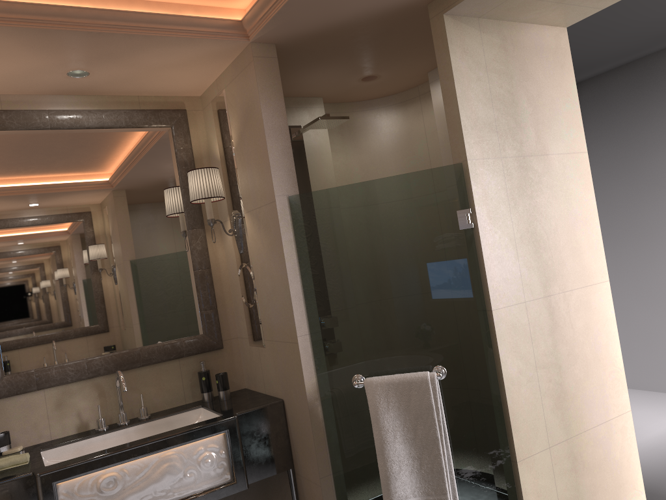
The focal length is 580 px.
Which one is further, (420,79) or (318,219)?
(318,219)

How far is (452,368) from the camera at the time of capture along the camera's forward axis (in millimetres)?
5499

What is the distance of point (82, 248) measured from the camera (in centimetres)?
282

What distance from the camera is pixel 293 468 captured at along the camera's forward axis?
2.76 metres

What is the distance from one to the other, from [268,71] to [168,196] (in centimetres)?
90

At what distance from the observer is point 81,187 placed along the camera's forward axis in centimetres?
285

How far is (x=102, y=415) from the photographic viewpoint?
281 cm

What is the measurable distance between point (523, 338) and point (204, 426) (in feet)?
4.68

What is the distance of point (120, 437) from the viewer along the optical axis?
272 centimetres

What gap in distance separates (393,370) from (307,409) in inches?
118

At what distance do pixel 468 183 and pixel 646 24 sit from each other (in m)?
2.25

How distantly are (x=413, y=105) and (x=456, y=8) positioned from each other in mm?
1382

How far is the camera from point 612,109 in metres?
4.72

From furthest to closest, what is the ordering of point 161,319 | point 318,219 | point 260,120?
1. point 318,219
2. point 161,319
3. point 260,120

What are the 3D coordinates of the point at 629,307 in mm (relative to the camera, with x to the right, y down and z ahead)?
(2479, 481, 4816)

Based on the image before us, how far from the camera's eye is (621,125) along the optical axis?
4.68 meters

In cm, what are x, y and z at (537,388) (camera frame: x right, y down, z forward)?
(88, 59, 248)

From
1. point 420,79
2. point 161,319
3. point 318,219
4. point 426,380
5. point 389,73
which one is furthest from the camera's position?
point 318,219

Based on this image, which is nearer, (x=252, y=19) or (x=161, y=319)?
(x=252, y=19)

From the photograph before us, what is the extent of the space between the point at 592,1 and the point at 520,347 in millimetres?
1546

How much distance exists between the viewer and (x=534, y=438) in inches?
96.1

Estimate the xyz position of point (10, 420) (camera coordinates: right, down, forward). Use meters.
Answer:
(-1.47, 0.77, 2.62)

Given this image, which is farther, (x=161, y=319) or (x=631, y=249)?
(x=631, y=249)
